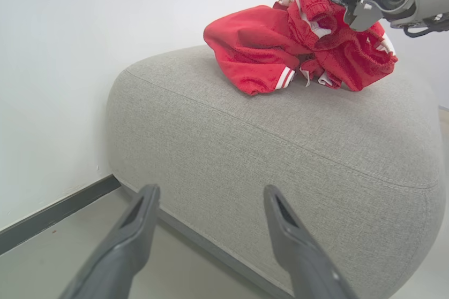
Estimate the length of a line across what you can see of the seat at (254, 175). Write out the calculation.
True size: about 54.1 cm
Endpoints: (108, 163), (444, 192)
Apparent size = sqrt((444 - 108)^2 + (192 - 163)^2) = 337 px
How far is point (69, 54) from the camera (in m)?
0.44
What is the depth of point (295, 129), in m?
0.34
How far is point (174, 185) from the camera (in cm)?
44.5
